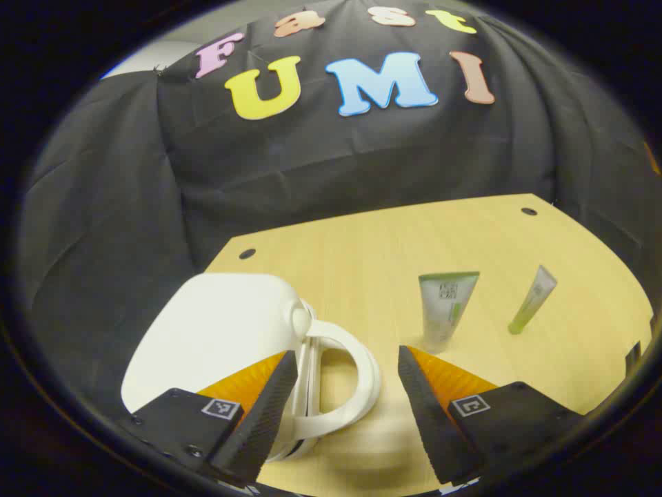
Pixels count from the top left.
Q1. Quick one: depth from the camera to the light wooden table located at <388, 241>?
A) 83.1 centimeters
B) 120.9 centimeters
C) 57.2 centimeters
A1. C)

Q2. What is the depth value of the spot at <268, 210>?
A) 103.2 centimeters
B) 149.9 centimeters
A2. A)

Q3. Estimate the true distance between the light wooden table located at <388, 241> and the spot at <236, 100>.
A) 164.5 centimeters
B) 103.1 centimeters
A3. B)

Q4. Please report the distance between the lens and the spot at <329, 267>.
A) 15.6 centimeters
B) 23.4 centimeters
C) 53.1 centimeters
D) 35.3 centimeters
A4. C)

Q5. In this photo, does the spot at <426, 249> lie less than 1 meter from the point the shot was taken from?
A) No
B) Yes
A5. B)

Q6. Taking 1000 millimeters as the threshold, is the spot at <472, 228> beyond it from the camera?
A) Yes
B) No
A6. B)

